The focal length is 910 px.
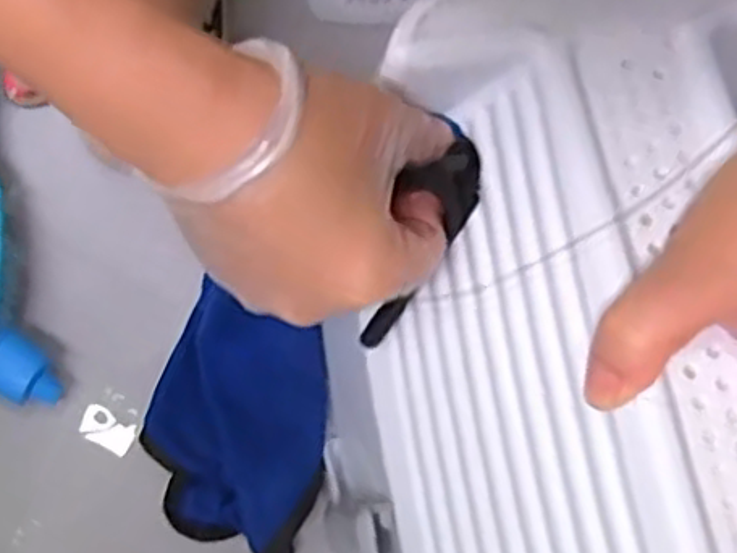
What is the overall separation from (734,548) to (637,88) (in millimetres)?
149

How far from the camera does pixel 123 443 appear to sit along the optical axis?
0.439 metres

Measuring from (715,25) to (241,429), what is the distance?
239 millimetres

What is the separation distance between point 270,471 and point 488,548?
0.124 metres

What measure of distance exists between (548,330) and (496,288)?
2.6cm

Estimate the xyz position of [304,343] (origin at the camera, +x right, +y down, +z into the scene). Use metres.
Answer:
(-0.031, 0.032, 0.440)

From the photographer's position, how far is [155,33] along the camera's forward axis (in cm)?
25.6

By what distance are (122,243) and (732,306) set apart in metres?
0.303

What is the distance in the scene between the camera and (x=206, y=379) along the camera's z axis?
0.424 metres

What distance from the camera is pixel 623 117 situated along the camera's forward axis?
0.332 meters

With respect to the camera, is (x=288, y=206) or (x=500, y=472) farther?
(x=500, y=472)

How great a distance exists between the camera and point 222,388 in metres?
0.422

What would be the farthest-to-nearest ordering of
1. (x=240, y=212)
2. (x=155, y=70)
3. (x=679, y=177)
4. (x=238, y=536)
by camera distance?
(x=238, y=536)
(x=679, y=177)
(x=240, y=212)
(x=155, y=70)

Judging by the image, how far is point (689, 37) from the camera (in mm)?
343

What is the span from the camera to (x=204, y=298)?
0.454m

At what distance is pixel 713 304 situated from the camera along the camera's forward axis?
0.944 ft

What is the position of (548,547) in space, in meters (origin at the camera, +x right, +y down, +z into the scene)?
(0.057, 0.089, 0.312)

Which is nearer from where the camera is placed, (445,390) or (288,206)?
(288,206)

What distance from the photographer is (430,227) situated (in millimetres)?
333

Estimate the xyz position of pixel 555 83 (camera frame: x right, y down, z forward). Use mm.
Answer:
(58, -62, 330)

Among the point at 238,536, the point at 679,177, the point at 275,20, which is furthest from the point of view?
the point at 275,20

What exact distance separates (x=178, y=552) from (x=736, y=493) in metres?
0.245
